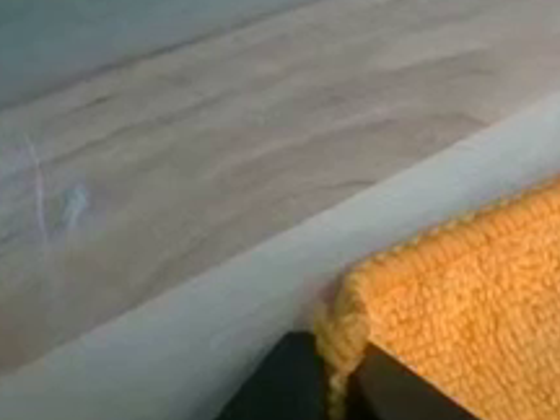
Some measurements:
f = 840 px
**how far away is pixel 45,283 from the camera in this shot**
Around 9.1cm.

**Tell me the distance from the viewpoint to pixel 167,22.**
Around 10.0cm.

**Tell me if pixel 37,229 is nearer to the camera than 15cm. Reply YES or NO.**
YES.

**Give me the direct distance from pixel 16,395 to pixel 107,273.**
Around 1.6cm.

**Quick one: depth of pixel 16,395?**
Around 8.9cm.

